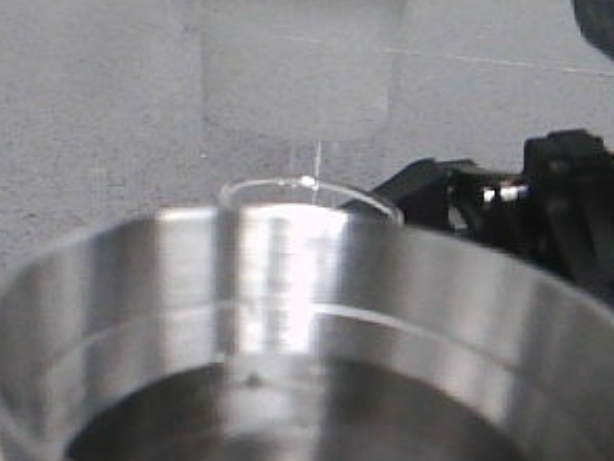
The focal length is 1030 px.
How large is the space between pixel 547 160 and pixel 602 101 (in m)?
0.46

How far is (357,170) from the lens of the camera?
1.860ft

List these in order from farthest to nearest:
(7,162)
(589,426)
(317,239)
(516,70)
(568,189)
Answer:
(516,70) > (7,162) > (568,189) > (317,239) > (589,426)

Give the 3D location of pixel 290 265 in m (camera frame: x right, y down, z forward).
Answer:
(-0.002, 0.004, 0.130)

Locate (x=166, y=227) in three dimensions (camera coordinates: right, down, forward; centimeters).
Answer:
(-1.7, 0.0, 12.1)

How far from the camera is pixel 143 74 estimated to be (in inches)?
27.02

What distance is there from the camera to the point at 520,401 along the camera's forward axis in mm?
120

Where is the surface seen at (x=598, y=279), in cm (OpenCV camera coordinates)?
(7.2, 1.2, 25.7)

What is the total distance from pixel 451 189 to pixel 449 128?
0.34 m

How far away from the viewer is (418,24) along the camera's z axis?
843mm

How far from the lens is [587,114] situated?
2.215 feet

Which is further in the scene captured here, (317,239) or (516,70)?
(516,70)

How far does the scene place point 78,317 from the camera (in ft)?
0.37

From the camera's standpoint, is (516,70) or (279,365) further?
(516,70)

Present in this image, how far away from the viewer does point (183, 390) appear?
0.417ft

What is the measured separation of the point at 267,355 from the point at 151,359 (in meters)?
0.01

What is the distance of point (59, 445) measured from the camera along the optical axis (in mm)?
110

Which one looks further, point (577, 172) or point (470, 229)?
point (470, 229)

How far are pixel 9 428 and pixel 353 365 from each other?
0.06 m

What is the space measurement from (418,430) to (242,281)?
1.13 inches

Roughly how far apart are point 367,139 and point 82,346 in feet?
1.65

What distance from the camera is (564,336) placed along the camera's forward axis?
115mm

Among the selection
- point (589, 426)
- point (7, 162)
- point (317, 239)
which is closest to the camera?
point (589, 426)
